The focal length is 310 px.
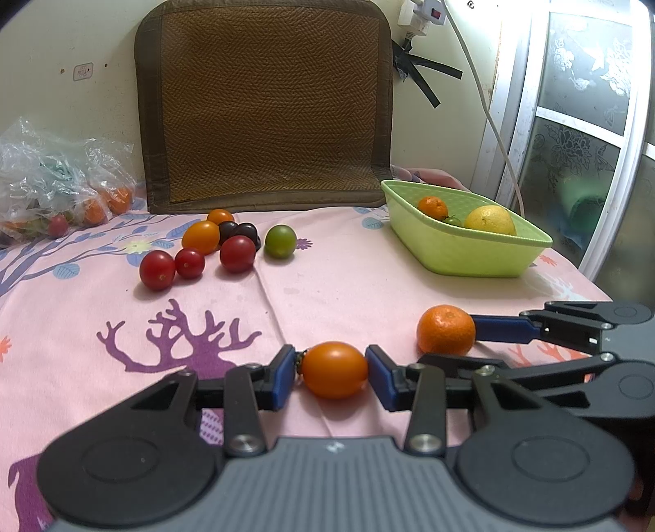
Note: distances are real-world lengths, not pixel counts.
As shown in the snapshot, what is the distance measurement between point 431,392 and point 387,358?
4.6 cm

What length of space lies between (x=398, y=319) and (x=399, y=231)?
0.145 m

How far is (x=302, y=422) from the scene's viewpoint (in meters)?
0.135

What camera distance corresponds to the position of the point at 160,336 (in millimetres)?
165

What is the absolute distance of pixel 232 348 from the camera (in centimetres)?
16.9

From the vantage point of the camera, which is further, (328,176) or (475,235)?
(328,176)

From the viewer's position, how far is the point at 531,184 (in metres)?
0.532

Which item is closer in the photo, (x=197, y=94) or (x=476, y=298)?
(x=476, y=298)

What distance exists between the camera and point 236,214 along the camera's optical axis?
0.346 meters

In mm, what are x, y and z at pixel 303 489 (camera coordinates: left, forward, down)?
(6, 45, 38)

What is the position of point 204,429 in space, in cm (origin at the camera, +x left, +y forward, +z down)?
(6.1, 12.1, 6.9)

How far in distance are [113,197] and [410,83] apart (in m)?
0.505

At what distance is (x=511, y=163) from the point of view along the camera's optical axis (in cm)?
55.3

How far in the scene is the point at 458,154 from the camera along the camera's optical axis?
0.569 meters

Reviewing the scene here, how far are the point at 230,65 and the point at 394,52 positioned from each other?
0.264 m

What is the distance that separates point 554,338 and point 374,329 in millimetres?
122

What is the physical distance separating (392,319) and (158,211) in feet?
1.056

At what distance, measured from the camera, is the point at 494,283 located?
27.8 centimetres

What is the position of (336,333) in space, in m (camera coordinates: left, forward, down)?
(-0.001, 0.193, 0.033)

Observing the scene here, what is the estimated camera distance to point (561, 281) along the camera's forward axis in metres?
0.313

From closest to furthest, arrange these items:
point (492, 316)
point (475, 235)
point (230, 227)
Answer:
point (492, 316) < point (475, 235) < point (230, 227)

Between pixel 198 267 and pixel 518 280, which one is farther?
pixel 518 280

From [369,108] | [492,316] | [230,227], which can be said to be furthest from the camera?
[369,108]
